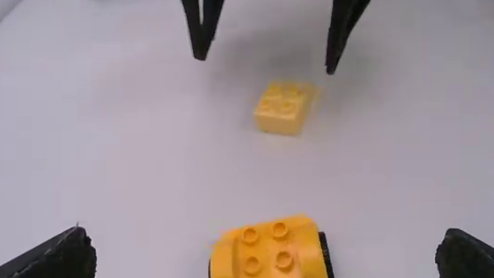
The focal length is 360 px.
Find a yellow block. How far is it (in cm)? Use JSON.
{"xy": [284, 104], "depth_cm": 25.1}
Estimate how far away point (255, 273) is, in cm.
17.4
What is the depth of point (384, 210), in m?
0.207
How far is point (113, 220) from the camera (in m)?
0.245
